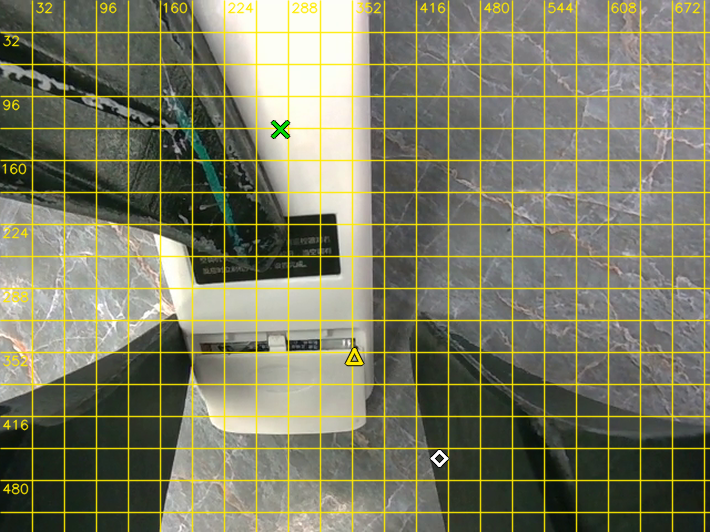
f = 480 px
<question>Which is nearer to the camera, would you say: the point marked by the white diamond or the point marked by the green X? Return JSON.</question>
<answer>{"result": "point marked by the green X"}</answer>
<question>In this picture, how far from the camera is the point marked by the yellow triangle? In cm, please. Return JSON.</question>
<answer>{"result_cm": 13.3}</answer>
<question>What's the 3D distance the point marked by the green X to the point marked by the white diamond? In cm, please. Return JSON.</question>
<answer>{"result_cm": 8.7}</answer>
